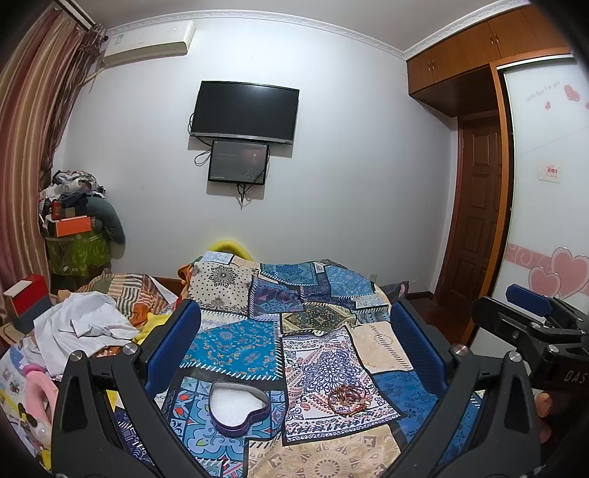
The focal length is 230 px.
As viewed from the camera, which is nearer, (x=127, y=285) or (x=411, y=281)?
(x=127, y=285)

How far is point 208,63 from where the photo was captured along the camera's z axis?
1263 mm

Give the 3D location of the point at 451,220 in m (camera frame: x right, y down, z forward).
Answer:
(1.588, -0.170, 1.911)

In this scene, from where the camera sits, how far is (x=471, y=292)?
155.5 cm

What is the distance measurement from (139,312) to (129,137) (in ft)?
4.35

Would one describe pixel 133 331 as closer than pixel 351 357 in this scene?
No

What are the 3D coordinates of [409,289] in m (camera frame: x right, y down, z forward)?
(1.180, 0.537, 2.080)

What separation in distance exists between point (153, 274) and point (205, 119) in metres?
1.22

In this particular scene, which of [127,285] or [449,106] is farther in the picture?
[449,106]

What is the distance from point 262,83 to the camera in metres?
1.40

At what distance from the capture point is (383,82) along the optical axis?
5.139 feet

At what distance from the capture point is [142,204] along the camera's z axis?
4.560 feet

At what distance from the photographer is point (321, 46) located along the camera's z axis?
139.4cm

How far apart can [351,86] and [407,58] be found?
2.834ft

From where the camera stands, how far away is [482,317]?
7.07 inches

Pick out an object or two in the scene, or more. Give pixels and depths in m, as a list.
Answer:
- patchwork bedspread (313, 353): 0.448 m
- purple heart-shaped box (238, 410): 0.265 m
- door (479, 221): 1.537 m

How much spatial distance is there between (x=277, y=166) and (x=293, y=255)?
0.67 meters

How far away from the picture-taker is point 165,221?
4.789ft
